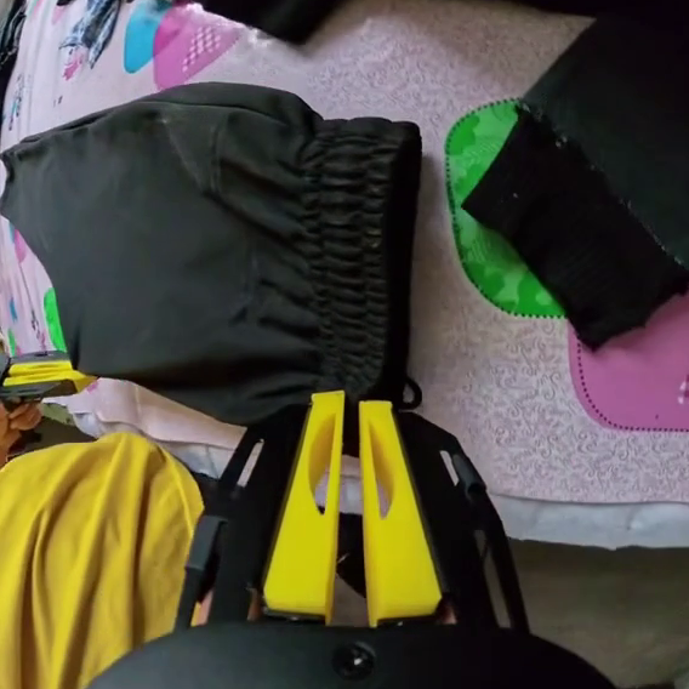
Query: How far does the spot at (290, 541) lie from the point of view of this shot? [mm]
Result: 64 mm
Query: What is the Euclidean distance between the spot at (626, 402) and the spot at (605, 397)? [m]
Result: 0.014 m
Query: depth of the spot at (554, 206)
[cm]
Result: 14.2 cm
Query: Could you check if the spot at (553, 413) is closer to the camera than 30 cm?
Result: yep
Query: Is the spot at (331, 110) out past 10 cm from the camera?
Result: yep
